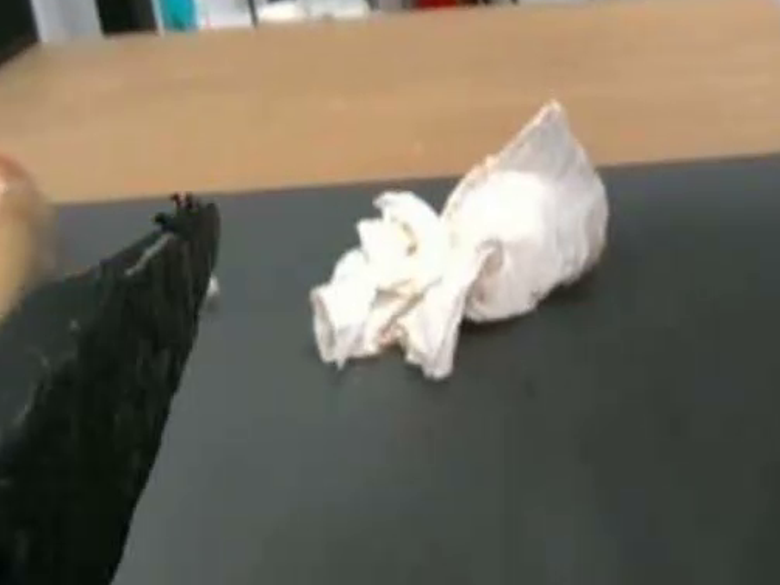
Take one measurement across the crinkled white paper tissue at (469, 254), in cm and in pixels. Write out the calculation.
Real size ≈ 11.4 cm
Opposite edges: (317, 338), (600, 183)
Size in pixels = √((600 − 317)² + (338 − 183)²) = 323 px
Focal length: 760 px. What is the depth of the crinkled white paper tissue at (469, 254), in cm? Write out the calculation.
Distance = focal length × real size / size in pixels = 760 × 11.4 / 323 = 26.8 cm
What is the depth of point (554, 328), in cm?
27.1
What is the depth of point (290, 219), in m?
0.347
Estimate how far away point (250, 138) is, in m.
0.432
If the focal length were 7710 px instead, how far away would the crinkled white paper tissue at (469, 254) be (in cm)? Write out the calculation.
Distance = focal length × real size / size in pixels = 7710 × 11.4 / 323 = 272.1 cm
